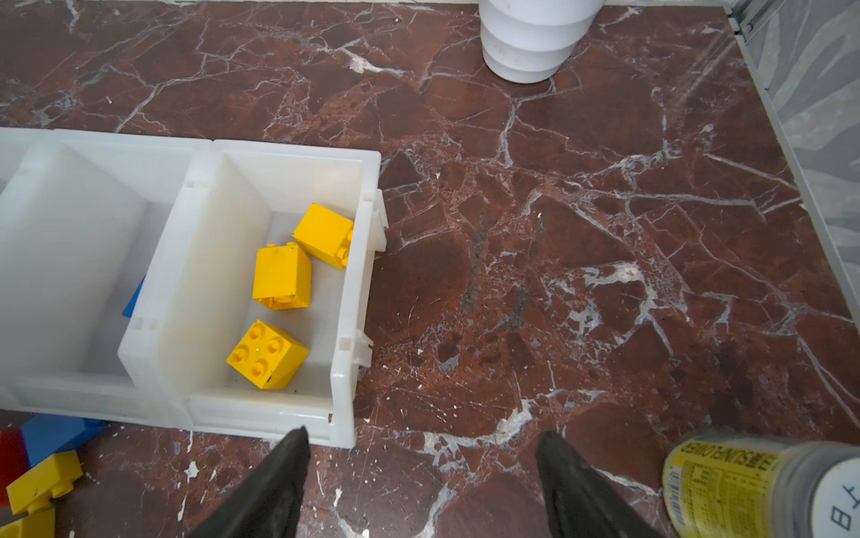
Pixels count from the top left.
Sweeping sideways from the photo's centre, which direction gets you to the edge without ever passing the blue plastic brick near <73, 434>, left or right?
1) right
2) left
1) right

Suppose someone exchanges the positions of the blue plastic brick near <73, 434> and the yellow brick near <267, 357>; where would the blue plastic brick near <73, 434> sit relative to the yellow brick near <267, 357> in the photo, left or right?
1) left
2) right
2) right

